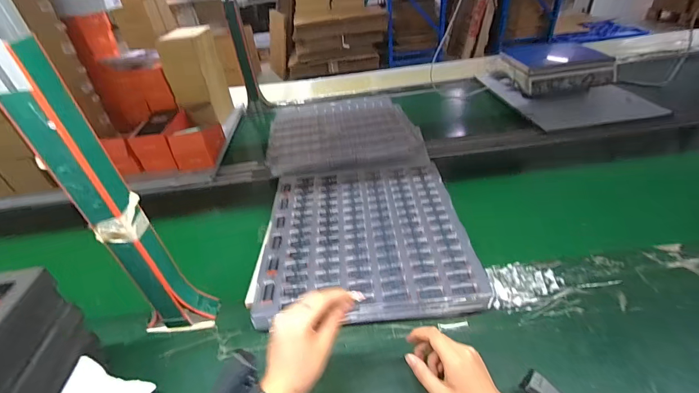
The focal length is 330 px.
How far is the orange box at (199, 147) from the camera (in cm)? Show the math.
Edge pixels: (167, 140), (225, 140)
True size ≈ 17.2 cm
Size in pixels = 225 - 167 = 58 px
Depth = focal length * true size / size in pixels = 330 * 17.2 / 58 = 97.9 cm
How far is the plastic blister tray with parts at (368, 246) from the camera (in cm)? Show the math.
Edge pixels: (246, 296), (486, 273)
True size ≈ 49.6 cm
Size in pixels = sqrt((486 - 246)^2 + (296 - 273)^2) = 241 px
Depth = focal length * true size / size in pixels = 330 * 49.6 / 241 = 67.9 cm
